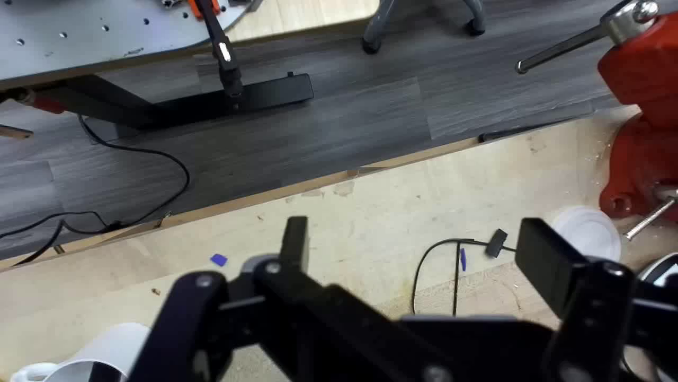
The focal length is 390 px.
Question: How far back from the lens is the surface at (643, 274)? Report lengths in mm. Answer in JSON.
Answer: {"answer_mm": 451}

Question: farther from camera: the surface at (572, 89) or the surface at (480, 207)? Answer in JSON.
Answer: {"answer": "surface at (572, 89)"}

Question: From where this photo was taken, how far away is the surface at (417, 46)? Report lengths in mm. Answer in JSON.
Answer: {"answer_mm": 1360}

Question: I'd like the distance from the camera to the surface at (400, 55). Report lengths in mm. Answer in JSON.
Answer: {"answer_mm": 1351}

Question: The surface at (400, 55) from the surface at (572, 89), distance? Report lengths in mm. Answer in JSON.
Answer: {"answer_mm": 678}

